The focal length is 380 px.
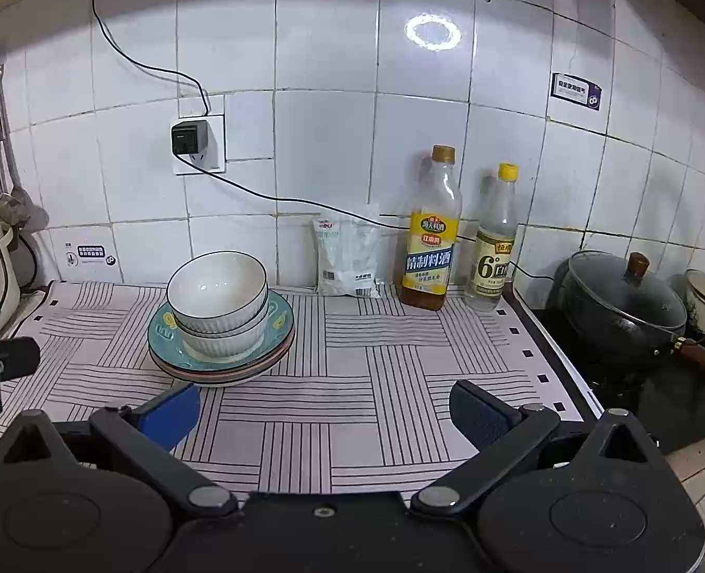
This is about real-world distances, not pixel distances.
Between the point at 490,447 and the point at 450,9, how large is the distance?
2.095 ft

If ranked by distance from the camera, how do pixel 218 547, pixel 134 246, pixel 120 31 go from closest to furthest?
pixel 218 547 → pixel 120 31 → pixel 134 246

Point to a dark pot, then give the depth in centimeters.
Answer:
(625, 306), 49.4 centimeters

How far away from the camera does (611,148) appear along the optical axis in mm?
614

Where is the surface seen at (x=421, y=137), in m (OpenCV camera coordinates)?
(0.114, -0.239, 0.588)

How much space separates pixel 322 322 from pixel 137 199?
38.2 centimetres

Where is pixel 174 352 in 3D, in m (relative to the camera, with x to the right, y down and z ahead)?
(-0.233, 0.086, 0.468)

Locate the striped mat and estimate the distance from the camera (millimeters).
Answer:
(381, 352), 540 millimeters

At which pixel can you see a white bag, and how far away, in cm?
(347, 256), 61.7 cm

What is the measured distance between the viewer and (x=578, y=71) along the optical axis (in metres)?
0.539

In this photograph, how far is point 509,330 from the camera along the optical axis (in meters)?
0.607

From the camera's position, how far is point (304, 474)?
1.177 feet

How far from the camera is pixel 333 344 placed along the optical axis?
54.8 cm

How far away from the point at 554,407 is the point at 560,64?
0.565 metres

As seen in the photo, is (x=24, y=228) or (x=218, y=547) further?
(x=24, y=228)

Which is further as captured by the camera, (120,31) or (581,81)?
(581,81)

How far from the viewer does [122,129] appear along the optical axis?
519 mm

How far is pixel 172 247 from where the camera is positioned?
0.635m

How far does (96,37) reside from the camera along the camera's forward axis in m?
0.425

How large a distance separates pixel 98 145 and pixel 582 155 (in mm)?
873
